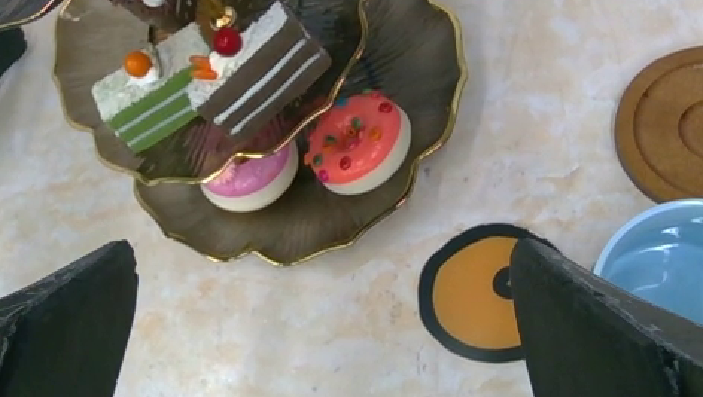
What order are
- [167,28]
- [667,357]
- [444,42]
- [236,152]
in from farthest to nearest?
[444,42] > [167,28] > [236,152] > [667,357]

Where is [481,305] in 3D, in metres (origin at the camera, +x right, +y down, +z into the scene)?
(0.076, 0.063, 0.384)

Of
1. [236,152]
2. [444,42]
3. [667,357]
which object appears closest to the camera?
[667,357]

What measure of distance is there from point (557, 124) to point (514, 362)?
0.493 ft

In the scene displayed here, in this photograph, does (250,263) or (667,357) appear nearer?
(667,357)

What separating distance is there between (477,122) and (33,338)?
362mm

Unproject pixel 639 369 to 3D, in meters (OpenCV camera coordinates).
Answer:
(0.039, 0.023, 0.090)

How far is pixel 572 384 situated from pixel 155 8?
29.9cm

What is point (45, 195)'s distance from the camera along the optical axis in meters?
0.515

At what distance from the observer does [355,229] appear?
0.392 meters

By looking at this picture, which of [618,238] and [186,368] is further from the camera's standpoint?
[186,368]

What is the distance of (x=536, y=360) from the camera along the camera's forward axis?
5.26 inches

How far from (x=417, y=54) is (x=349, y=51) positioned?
13.4cm

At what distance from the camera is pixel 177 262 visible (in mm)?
457

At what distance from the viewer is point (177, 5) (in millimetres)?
343

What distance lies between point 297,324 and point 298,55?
188 millimetres

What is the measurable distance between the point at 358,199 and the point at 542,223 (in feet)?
0.369

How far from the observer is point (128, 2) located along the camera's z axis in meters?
0.342

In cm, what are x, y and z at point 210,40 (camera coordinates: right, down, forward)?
(-7.0, -7.9, 31.5)

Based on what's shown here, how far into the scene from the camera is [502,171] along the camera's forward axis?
0.409 metres

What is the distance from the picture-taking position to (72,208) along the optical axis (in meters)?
0.502

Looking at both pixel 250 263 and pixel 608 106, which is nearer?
pixel 608 106

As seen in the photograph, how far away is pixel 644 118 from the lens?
0.387m
